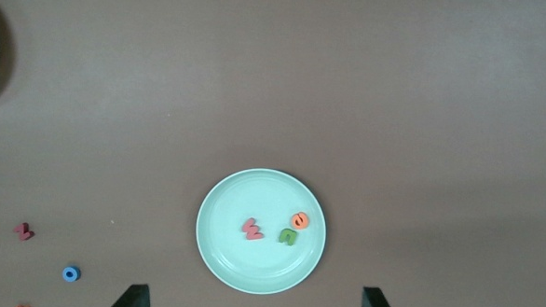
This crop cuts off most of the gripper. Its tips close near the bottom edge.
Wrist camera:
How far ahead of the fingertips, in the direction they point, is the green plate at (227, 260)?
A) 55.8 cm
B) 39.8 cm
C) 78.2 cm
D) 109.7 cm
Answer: B) 39.8 cm
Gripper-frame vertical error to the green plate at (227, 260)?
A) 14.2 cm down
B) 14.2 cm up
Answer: A) 14.2 cm down
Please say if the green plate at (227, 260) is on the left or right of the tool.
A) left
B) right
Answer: A) left
